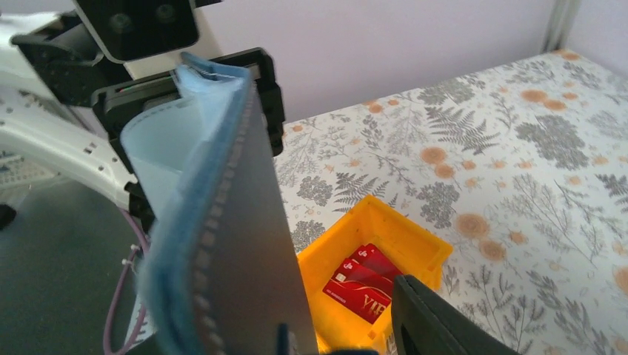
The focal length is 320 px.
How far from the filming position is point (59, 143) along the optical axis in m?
0.361

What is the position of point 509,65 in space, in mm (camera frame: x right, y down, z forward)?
(406, -240, 658)

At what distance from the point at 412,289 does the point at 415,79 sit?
0.697 metres

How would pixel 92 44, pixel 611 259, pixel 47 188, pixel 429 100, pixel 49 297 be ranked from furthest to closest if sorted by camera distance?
pixel 47 188, pixel 429 100, pixel 49 297, pixel 611 259, pixel 92 44

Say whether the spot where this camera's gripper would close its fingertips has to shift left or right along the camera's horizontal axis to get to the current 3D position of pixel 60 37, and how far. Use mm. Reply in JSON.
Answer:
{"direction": "left", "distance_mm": 194}

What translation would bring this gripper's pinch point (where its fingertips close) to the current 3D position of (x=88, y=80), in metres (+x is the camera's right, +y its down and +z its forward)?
(-0.175, -0.110, 0.144)

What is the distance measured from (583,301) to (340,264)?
10.43 inches

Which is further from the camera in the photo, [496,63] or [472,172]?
[496,63]

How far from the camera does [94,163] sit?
368mm

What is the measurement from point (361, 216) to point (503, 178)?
0.778 feet

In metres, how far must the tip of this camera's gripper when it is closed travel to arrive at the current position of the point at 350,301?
0.297

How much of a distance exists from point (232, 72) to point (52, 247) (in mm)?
655

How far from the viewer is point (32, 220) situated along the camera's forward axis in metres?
0.620

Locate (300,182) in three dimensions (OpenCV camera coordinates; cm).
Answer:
(-2.6, 0.3, 55.0)

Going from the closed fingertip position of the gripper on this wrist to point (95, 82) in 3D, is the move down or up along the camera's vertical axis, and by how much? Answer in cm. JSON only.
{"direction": "up", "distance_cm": 10.8}

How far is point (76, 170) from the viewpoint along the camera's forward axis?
0.370 meters

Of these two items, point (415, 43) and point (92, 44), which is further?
point (415, 43)

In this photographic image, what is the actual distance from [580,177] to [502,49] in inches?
14.73

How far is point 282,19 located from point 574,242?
56.1 cm

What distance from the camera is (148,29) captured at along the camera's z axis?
0.141 metres

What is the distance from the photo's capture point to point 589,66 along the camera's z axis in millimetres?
602

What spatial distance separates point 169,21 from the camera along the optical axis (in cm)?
14.2

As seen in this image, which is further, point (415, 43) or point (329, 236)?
point (415, 43)

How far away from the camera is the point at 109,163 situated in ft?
1.225

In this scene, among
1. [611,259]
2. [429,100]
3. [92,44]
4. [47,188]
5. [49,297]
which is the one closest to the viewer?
[92,44]

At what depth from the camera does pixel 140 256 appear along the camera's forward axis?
497 mm

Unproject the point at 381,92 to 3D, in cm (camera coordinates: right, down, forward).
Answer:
(14.7, -19.8, 71.2)
